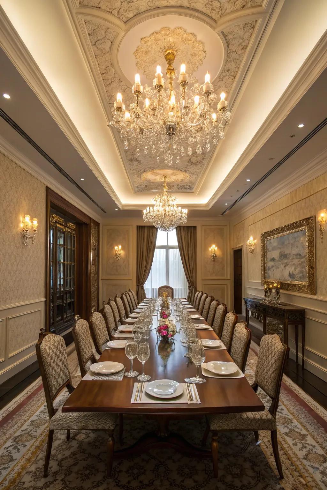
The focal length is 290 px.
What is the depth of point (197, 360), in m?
1.819
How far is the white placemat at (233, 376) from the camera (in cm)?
195.1
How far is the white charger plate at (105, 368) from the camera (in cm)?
204.1
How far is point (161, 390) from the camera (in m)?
1.694
